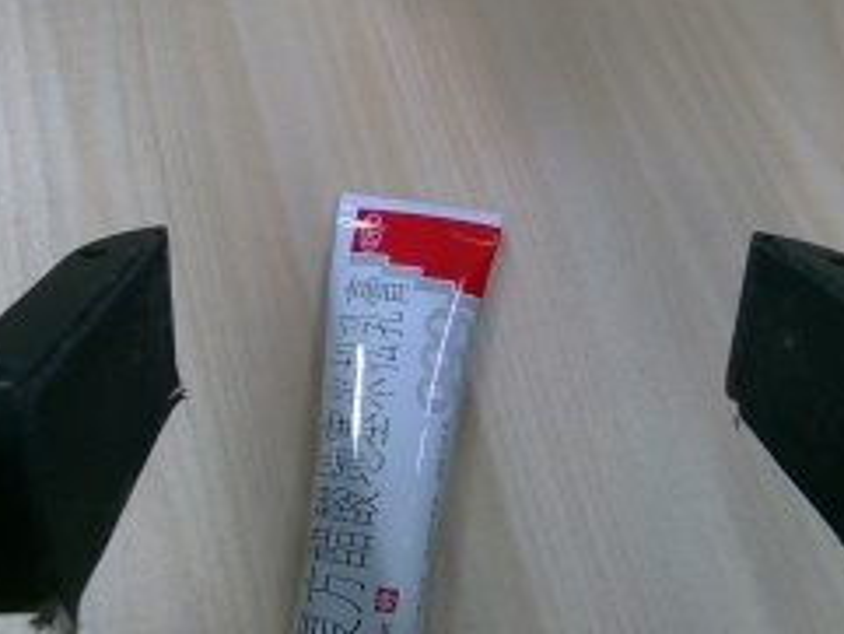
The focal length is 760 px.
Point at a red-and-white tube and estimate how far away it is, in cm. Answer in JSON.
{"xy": [393, 408], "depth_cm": 13.6}
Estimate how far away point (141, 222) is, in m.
0.158
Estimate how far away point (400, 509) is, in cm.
12.9
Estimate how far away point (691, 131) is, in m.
0.177
